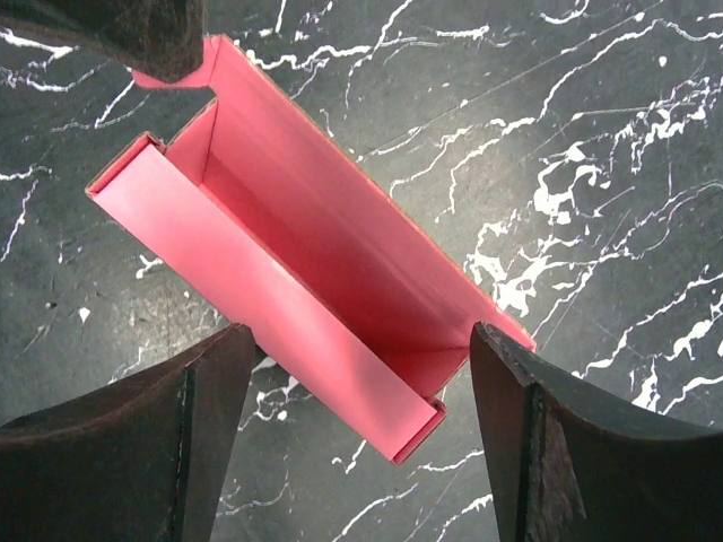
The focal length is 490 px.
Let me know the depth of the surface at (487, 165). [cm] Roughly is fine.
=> Roughly 24 cm from the viewpoint.
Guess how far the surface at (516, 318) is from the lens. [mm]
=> About 251 mm.
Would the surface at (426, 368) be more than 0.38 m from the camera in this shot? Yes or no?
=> No.
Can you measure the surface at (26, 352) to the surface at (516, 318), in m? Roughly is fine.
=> Best guess: 0.23 m.
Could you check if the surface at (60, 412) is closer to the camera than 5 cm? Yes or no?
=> No.
